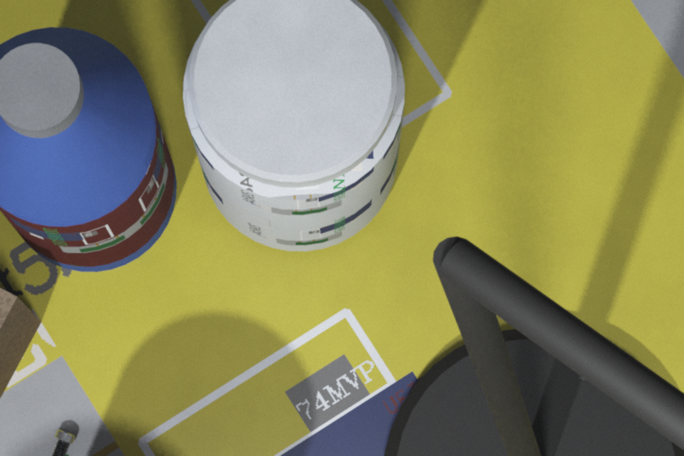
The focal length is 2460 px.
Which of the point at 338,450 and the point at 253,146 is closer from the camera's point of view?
the point at 253,146

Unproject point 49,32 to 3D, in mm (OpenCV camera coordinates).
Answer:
(-105, -70, 880)

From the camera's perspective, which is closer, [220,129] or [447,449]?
[220,129]

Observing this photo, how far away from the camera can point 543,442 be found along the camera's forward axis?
0.97 metres

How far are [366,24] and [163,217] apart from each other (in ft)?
0.51

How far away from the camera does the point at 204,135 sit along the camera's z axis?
0.87 metres

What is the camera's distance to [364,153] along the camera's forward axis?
867 mm

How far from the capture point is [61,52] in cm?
82.6

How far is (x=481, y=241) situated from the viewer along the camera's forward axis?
39.60 inches

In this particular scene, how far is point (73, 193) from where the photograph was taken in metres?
0.87

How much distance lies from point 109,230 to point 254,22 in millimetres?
106

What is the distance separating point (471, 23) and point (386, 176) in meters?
0.11

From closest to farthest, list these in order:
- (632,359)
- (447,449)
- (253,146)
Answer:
(632,359)
(253,146)
(447,449)

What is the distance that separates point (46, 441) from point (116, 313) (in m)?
0.06

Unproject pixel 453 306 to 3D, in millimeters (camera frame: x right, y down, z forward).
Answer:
(31, 22, 690)

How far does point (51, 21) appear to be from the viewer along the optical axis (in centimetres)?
102.1

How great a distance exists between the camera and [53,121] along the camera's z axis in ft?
2.70
